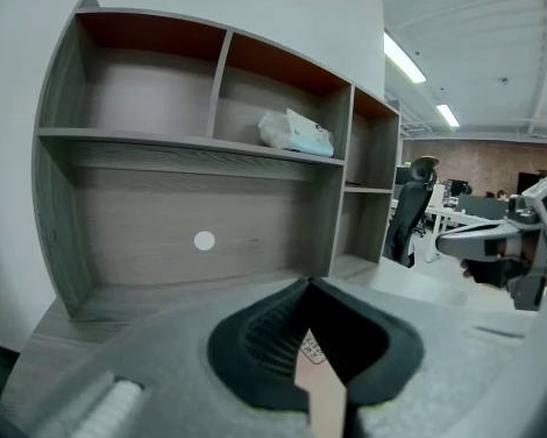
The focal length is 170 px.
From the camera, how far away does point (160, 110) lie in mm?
315

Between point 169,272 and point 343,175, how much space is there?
495 millimetres

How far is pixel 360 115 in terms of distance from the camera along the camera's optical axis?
51.3 centimetres

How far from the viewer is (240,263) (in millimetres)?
497

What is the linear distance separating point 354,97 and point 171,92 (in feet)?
1.530

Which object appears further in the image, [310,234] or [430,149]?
[430,149]

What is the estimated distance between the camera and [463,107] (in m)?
1.833

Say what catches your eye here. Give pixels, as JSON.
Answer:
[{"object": "folder", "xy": [321, 395]}]

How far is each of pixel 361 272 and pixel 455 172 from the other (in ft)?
16.881

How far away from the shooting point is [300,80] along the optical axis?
36.4 cm

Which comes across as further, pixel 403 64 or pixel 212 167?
pixel 403 64

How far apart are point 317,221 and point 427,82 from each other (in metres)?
3.492

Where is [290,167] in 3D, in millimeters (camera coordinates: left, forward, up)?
(-43, 457, 139)

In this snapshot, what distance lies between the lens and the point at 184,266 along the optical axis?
0.437 meters

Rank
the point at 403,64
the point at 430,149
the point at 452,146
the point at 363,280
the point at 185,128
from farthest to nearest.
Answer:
the point at 430,149 → the point at 452,146 → the point at 403,64 → the point at 363,280 → the point at 185,128

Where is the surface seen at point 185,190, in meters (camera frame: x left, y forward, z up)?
(0.201, 0.390, 0.060)

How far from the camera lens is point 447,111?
1832mm

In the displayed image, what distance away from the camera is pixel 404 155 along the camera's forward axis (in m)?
3.937
